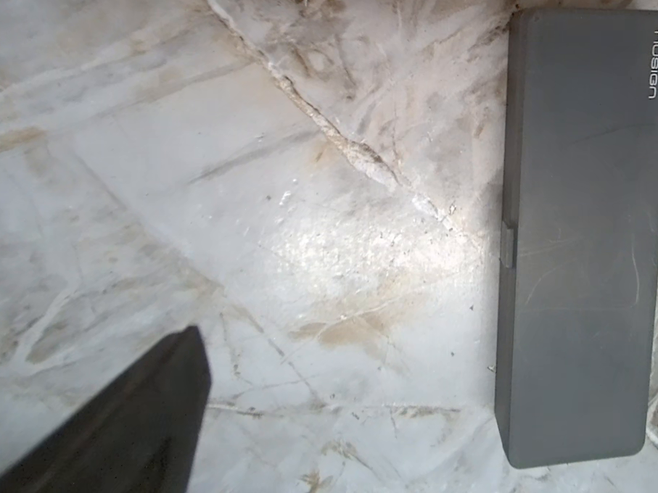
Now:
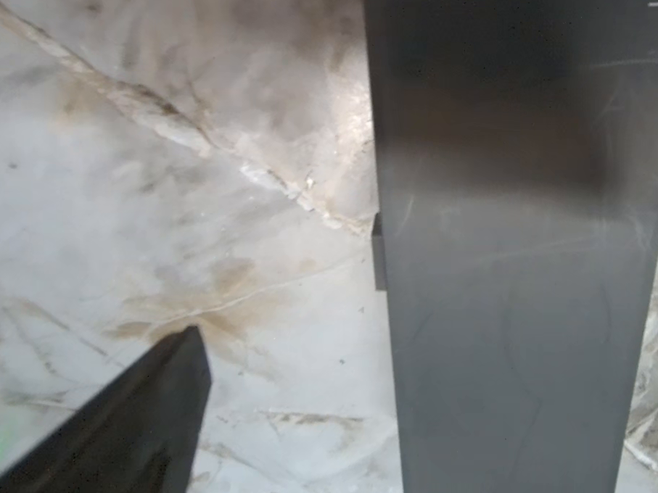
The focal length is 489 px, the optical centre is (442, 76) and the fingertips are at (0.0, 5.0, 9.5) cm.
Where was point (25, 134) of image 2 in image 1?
[284, 175]
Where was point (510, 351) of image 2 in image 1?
[584, 320]
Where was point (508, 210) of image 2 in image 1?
[584, 211]
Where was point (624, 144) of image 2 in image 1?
[643, 172]
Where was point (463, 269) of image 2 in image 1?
[559, 249]
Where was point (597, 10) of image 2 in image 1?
[627, 99]
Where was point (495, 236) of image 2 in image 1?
[578, 226]
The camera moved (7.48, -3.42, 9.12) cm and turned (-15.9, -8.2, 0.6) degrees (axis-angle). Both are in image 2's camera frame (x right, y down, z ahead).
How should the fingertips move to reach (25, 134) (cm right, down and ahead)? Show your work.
In image 1: (284, 175)
Lens distortion: small
Without the rotation = (284, 175) rotated by (15.9, 8.2, -0.6) degrees = (361, 38)
Disparity in x = 361 − 25 = 336 px
Pixels from centre = 361 − 442 = -81 px
Depth = (focal length × move right − pixels from centre × move ahead) / disparity = (489 × 7.48 − (-81) × 9.12) / 336 = (3657.72 − (-738.72)) / 336 = 4396.44 / 336 = 13.1 cm
Right of the camera ≈ -11.2 cm
Down from the camera ≈ 1.4 cm
Offset = (right, down, depth) − fingertips = (-11.2, 1.4, 13.1) − (0.0, 5.0, 9.5) = (-11.2, -3.6, 3.6) cm
Between the fingers? no
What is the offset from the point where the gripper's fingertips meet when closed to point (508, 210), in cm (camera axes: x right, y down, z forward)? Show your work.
In image 1: (584, 211)
Lens distortion: small
Without the rotation = (584, 211) rotated by (15.9, 8.2, -0.6) degrees = (658, 73)
Disparity in x = 658 − 508 = 150 px
Pixels from centre = 658 − 442 = 216 px
Depth = (focal length × move right − pixels from centre × move ahead) / disparity = (489 × 7.48 − 216 × 9.12) / 150 = (3657.72 − 1969.92) / 150 = 1687.8 / 150 = 11.3 cm
Right of the camera ≈ 1.5 cm
Down from the camera ≈ 2.9 cm
Offset = (right, down, depth) − fingertips = (1.5, 2.9, 11.3) − (0.0, 5.0, 9.5) = (1.5, -2.1, 1.8) cm
Between the fingers? no
